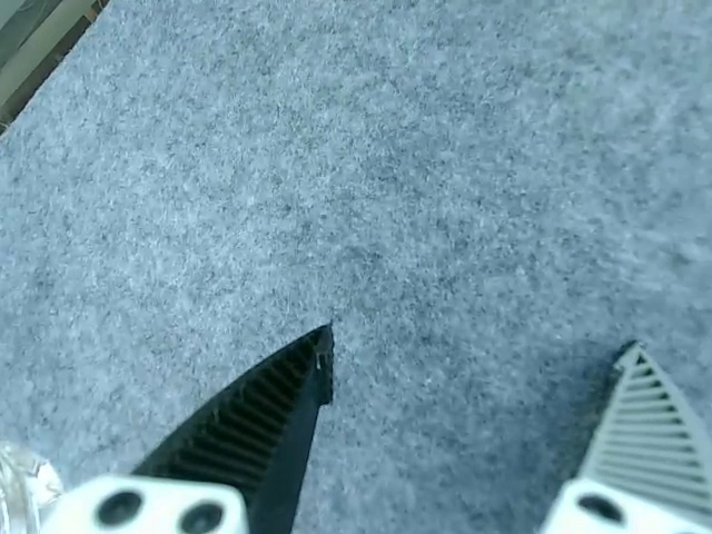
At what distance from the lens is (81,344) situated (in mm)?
181

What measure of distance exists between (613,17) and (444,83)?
0.047 m

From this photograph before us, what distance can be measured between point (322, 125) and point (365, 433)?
9.7 centimetres

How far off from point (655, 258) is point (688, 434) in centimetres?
4.7

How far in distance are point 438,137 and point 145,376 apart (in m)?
0.121

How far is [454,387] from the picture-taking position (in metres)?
0.128

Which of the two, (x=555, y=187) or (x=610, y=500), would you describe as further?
(x=555, y=187)

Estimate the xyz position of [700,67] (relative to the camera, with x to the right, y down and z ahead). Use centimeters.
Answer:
(8.5, -4.9, 12.4)

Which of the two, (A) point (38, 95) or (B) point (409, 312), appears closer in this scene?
(B) point (409, 312)

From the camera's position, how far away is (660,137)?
0.124 m

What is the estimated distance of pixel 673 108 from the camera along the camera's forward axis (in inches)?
4.89

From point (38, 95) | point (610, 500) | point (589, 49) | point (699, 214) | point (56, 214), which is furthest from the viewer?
point (38, 95)

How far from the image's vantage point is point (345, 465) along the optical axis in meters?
0.134

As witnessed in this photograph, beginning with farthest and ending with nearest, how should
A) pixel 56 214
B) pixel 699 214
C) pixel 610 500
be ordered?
pixel 56 214, pixel 699 214, pixel 610 500

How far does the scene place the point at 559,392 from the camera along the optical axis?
0.390 ft

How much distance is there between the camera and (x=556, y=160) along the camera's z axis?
0.434 ft

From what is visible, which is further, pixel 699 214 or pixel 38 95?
pixel 38 95

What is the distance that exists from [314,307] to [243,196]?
49 mm

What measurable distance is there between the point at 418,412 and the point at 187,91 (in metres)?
0.147

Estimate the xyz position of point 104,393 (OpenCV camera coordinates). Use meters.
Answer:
(-0.085, 0.043, 0.172)

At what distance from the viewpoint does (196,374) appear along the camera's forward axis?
0.160m

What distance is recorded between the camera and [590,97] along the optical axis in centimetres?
13.3

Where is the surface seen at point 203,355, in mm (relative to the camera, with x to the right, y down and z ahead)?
(-48, 28, 161)
